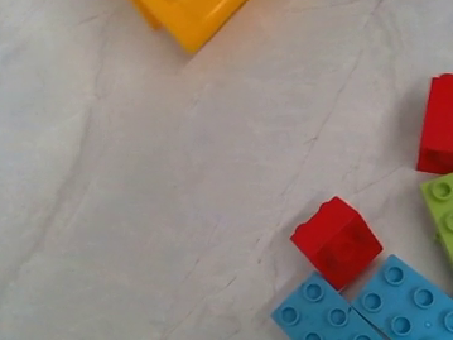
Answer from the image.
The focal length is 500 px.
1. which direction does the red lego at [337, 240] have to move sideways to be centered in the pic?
left
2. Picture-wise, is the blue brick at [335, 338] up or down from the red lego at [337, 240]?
down
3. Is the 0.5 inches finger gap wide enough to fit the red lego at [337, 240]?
No
